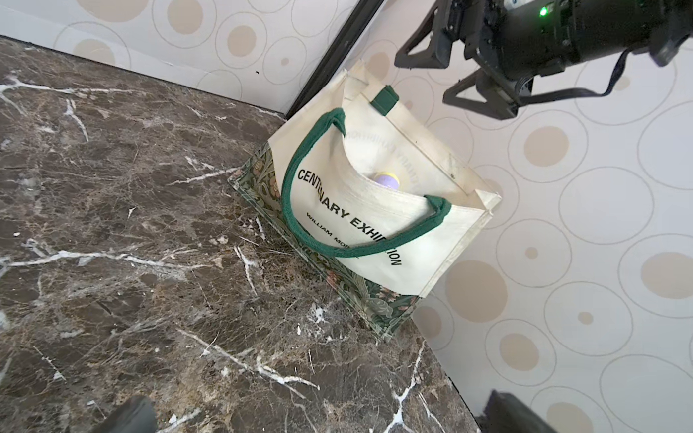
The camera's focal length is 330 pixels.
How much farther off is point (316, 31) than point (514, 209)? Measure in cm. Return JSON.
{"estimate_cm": 12.8}

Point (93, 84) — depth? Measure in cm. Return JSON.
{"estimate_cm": 43.5}

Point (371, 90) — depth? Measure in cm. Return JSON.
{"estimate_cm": 52.4}

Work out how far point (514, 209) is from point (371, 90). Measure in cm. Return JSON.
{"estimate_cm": 29.9}

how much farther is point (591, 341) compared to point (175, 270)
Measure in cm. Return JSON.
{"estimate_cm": 17.5}

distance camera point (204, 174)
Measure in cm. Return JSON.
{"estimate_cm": 47.5}

